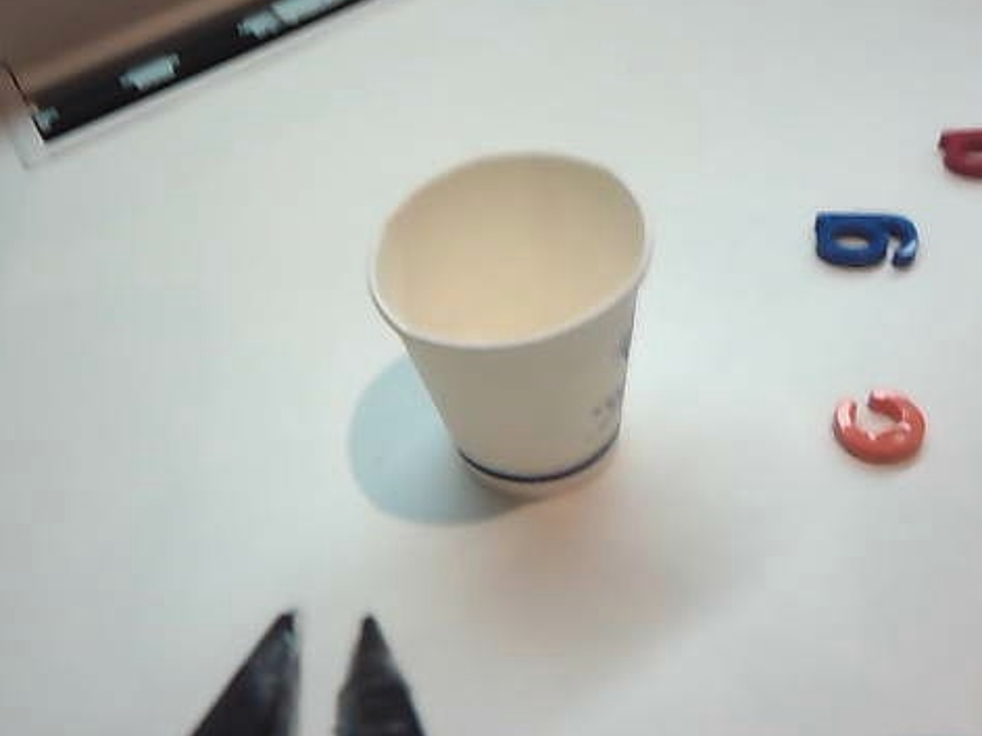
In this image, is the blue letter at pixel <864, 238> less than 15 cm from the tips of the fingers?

nope

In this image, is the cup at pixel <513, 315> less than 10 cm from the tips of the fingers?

nope

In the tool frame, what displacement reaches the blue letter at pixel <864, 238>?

16.3 cm to the right, 7.0 cm down, 23.2 cm forward

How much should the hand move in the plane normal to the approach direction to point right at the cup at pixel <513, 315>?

3.8 cm to the right, 7.4 cm down

